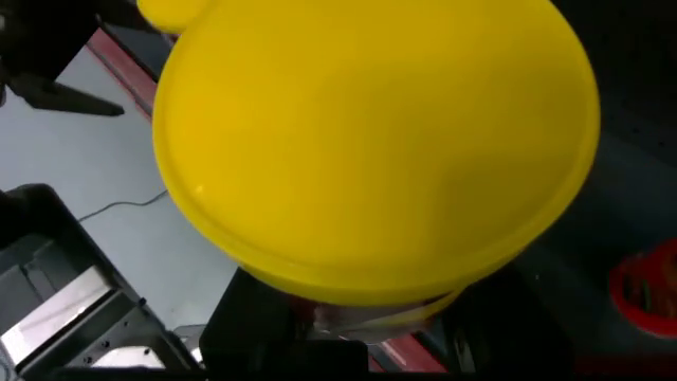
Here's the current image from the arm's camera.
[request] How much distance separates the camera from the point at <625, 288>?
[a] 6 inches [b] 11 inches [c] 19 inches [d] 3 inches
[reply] b
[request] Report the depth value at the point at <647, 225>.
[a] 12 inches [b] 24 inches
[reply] a
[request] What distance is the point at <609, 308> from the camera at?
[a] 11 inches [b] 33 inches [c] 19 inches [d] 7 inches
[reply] a
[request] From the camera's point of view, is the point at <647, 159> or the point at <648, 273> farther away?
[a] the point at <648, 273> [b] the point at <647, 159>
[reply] b
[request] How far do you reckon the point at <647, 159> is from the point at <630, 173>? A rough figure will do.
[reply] 1 inch
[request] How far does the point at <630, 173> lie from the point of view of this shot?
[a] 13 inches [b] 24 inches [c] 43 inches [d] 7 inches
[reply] a
